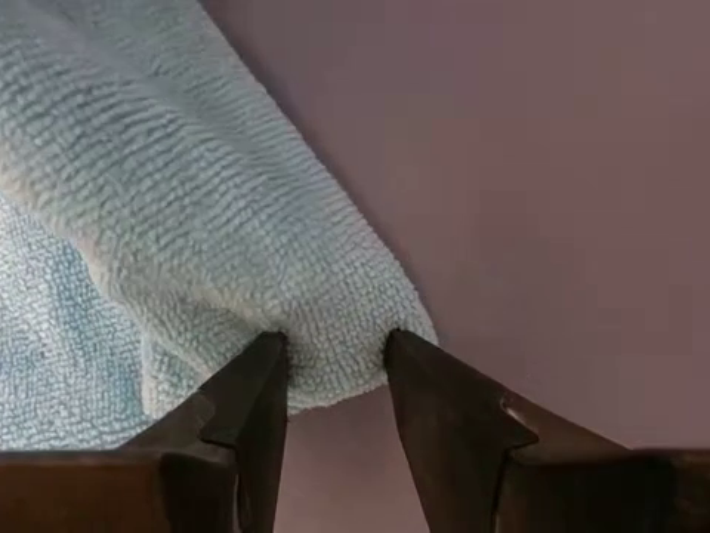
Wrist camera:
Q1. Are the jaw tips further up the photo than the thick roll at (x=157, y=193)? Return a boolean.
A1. False.

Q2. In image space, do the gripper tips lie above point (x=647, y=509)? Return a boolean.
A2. True.

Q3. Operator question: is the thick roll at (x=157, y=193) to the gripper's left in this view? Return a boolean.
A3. True

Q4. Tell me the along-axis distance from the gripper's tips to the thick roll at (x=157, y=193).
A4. About 0.6 cm, forward only.

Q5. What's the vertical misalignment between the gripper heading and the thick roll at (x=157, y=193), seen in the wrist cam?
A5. That's 3.6 cm up, gripper frame.

